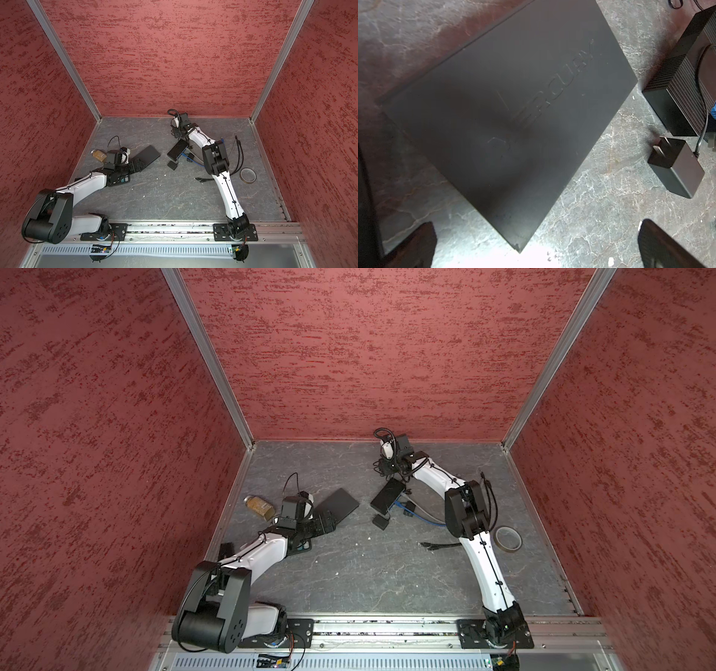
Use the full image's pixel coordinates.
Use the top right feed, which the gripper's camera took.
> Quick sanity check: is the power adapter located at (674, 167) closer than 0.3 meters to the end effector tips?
Yes.
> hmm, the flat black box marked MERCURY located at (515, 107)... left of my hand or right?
left
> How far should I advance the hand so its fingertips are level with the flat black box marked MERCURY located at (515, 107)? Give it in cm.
5.0
